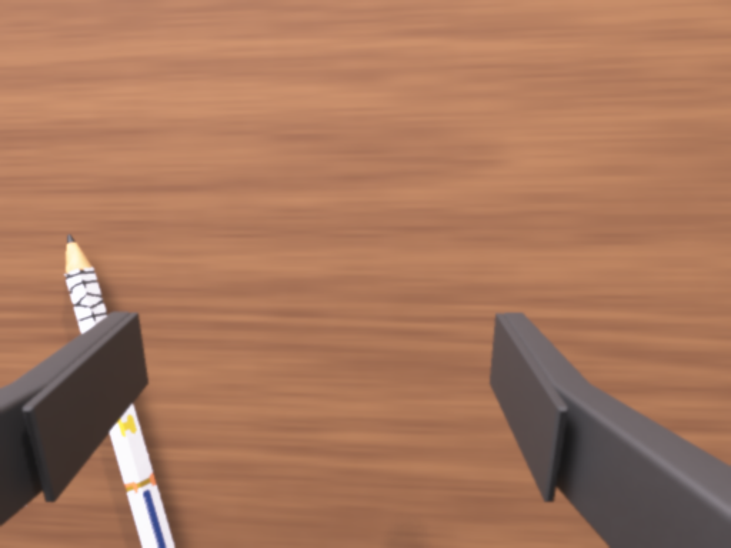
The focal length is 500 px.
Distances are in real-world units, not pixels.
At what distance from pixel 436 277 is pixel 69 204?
0.12 metres

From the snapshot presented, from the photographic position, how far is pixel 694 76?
144 millimetres

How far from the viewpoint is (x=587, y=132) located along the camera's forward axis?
0.14 meters

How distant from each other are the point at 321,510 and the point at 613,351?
0.311 feet

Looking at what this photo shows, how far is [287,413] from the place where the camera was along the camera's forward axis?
0.486 ft

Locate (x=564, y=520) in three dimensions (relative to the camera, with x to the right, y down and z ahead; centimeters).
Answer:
(5.6, 6.9, 14.0)

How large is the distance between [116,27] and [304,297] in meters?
0.11

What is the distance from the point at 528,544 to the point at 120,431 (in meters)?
0.12

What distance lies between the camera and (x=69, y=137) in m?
0.16

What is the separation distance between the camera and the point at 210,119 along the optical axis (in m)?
0.16

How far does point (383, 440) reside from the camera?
145mm

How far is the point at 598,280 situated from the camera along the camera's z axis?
143mm

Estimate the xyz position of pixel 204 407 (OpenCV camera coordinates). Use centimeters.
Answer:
(-4.8, 4.0, 15.1)

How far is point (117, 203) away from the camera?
157 mm

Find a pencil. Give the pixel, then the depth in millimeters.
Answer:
(129, 425), 145 millimeters

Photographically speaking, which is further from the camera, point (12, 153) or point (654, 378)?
point (12, 153)
